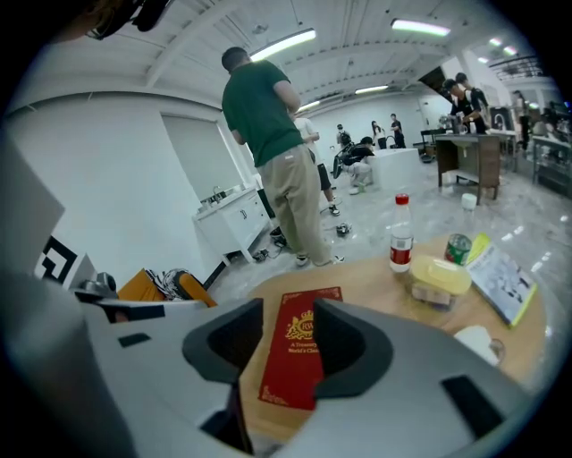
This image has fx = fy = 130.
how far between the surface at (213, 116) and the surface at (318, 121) 3.55 m
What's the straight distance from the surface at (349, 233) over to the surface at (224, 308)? 1.45 m
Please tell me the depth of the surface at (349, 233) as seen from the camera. 1.35 m
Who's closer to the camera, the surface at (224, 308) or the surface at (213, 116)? The surface at (224, 308)
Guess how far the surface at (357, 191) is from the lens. 2.28 m
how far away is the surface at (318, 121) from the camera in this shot 3.93 m
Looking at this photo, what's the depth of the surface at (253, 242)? 2.06 m
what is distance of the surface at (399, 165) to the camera 1.70 m
